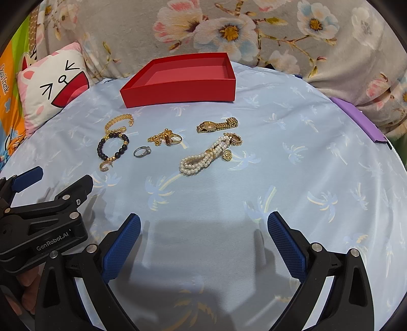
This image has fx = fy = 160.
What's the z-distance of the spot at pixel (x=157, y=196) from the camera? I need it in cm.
about 15.3 cm

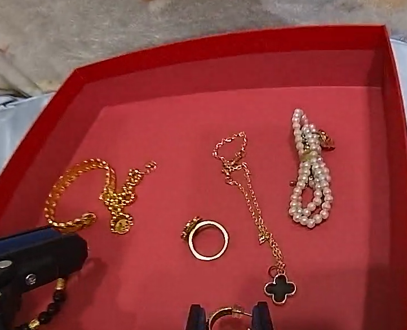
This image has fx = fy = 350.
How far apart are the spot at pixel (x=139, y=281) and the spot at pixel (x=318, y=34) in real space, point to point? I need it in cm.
about 18.1 cm

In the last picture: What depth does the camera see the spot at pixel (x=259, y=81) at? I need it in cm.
about 24.4 cm

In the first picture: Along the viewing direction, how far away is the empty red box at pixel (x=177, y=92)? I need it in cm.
about 27.9 cm

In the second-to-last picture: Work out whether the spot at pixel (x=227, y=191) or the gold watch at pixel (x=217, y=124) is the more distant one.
the gold watch at pixel (x=217, y=124)

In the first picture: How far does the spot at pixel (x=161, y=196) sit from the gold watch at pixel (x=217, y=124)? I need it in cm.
about 14.0 cm

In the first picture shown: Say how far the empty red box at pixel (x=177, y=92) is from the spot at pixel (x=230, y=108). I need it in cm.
about 10.7 cm

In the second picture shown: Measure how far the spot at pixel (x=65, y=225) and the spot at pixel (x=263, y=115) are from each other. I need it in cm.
about 15.1 cm

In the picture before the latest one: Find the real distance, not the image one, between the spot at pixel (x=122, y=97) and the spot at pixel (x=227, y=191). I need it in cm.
about 29.9 cm

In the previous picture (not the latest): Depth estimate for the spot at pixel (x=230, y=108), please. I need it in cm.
about 28.3 cm

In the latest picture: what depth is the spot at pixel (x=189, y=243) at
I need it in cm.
about 18.1 cm

